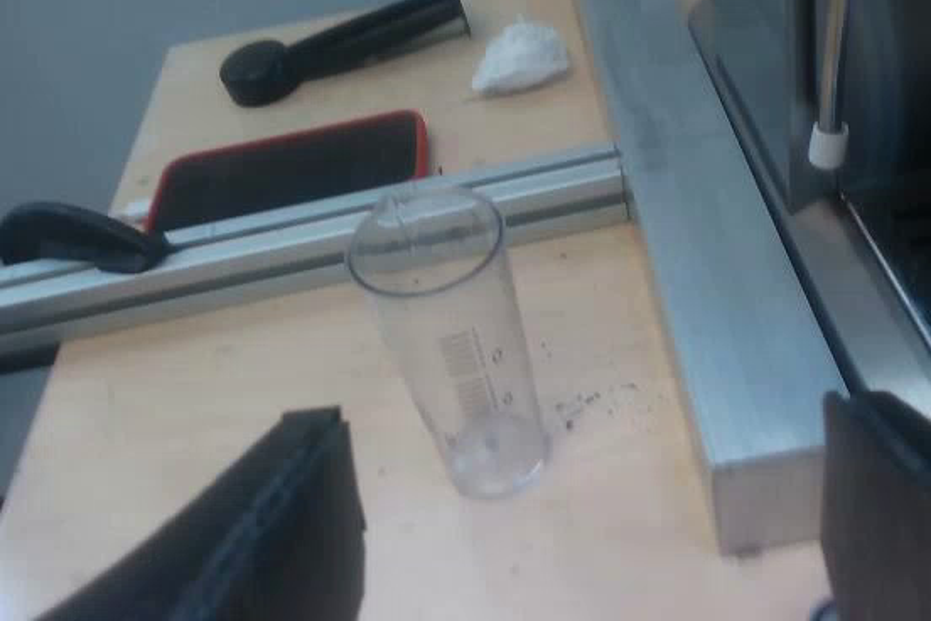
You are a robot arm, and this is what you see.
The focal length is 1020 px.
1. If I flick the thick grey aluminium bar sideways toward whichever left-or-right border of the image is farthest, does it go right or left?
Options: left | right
left
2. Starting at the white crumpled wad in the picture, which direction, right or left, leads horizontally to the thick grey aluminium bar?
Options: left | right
right
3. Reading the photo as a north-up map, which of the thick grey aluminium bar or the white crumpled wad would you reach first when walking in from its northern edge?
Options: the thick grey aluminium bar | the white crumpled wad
the white crumpled wad
